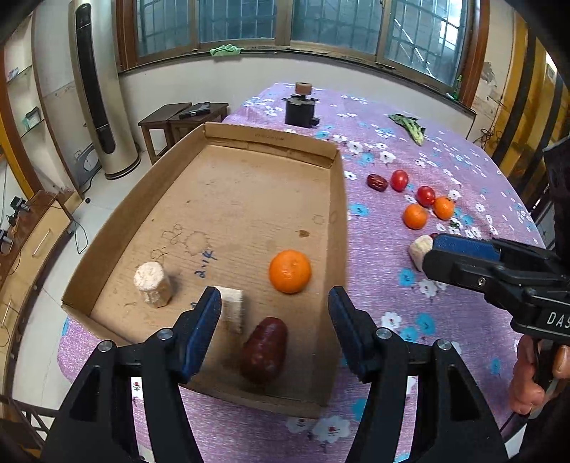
The green vegetable at x=410, y=125 appears at a camera distance of 0.475 m.
Along the camera's viewing axis, the dark red date at x=264, y=351 is 0.121 m out.
Of the pale cylinder at x=153, y=285 and the spot at pixel x=305, y=213, the lower depth value goes to the pale cylinder at x=153, y=285.
Going straight from the green vegetable at x=410, y=125 to the black holder at x=299, y=109 covers 0.357 m.
